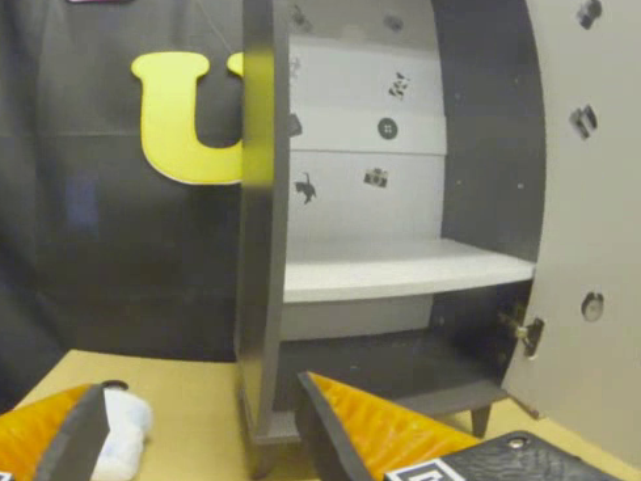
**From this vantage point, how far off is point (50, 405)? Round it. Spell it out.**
Eleven centimetres.

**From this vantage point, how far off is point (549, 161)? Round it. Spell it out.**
Fifty centimetres.

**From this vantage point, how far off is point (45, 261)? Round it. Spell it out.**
Seventy-six centimetres.

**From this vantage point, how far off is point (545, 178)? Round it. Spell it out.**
Fifty-one centimetres.

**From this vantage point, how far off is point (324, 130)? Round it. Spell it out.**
Seventy centimetres.

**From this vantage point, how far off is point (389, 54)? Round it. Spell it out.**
Seventy-one centimetres.

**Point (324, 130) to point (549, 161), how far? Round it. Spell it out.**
Thirty-eight centimetres.

